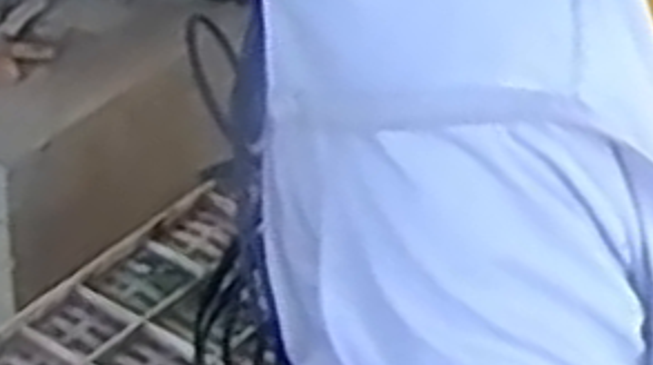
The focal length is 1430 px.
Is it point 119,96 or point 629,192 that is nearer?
point 629,192

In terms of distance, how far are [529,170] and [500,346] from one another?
0.085 m

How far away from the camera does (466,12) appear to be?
0.614 meters

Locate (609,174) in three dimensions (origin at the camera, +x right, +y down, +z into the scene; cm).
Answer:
(11.7, -0.3, 61.1)

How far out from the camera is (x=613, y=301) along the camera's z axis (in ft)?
2.117

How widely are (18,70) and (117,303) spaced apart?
0.406m

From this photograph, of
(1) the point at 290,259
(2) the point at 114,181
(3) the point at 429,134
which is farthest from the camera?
(2) the point at 114,181

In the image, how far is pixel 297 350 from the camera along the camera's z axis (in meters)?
0.780

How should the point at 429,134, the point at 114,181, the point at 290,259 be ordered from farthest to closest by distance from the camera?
the point at 114,181, the point at 290,259, the point at 429,134

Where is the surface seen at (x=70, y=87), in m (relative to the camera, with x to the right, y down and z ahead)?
(-0.242, -0.090, 1.348)

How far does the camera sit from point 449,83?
60.9 centimetres

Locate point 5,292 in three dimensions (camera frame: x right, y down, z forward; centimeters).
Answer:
(-29.9, 10.2, 131.5)

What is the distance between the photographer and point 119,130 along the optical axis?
131.9 centimetres

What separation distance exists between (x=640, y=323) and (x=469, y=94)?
0.139 meters

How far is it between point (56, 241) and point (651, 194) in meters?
0.793

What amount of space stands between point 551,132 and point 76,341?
0.557 m

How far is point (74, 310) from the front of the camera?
1.068m

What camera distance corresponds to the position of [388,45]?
62.6cm

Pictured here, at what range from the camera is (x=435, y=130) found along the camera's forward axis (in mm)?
593

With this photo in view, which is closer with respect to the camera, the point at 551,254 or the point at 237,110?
the point at 551,254

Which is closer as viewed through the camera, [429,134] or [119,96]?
[429,134]

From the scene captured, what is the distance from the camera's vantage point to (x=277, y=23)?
66.3 cm

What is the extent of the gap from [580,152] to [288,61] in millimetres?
140
